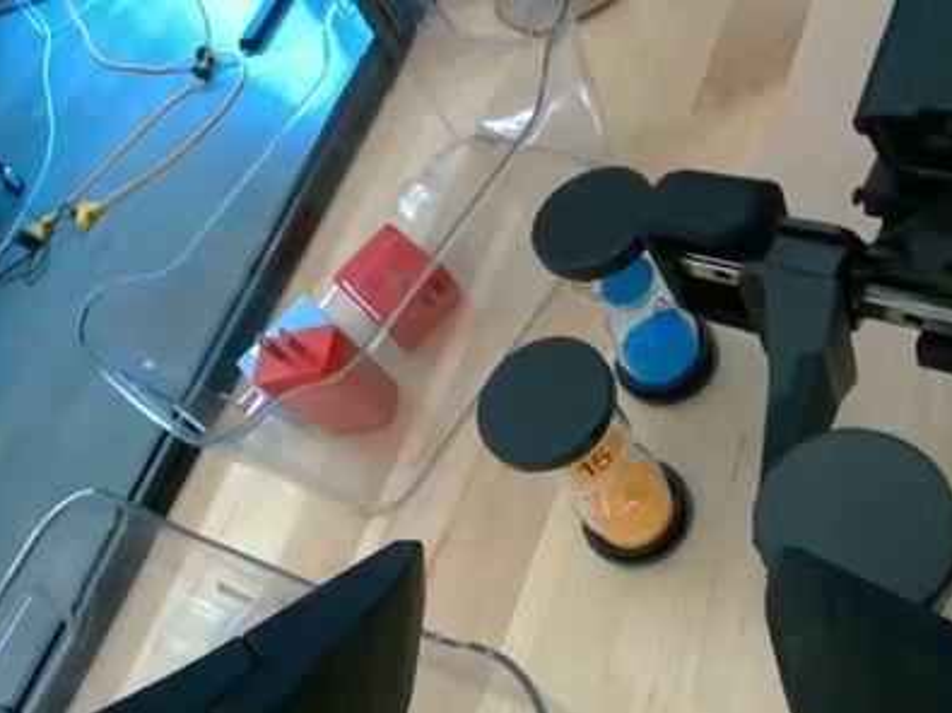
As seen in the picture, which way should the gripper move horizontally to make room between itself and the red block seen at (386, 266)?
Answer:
right
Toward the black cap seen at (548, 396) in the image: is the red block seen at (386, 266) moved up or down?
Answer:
down
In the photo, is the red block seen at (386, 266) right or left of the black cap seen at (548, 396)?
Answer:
left
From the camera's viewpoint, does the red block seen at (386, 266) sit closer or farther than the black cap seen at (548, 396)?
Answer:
farther
